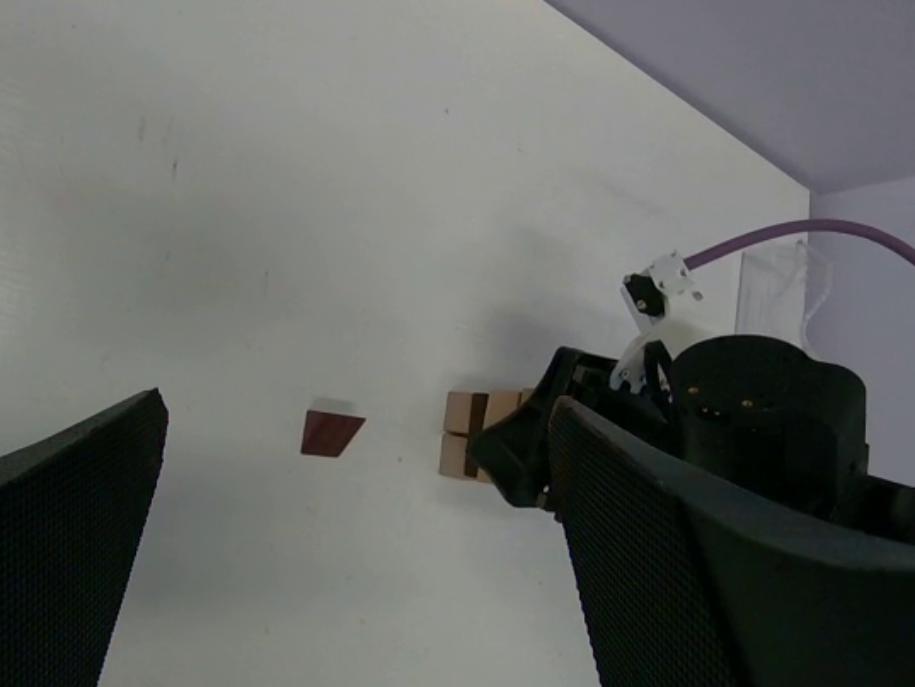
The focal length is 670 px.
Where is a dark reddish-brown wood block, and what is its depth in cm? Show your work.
Pixel: (331, 430)
Edges: (303, 431), (352, 438)
Apparent size = sqrt((352 - 303)^2 + (438 - 431)^2) = 49 px
Actual size: about 3.3 cm
Distance = focal length * actual size / apparent size = 670 * 3.3 / 49 = 45.1 cm
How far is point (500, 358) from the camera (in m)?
0.541
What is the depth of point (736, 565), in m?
0.070
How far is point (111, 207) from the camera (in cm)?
37.8
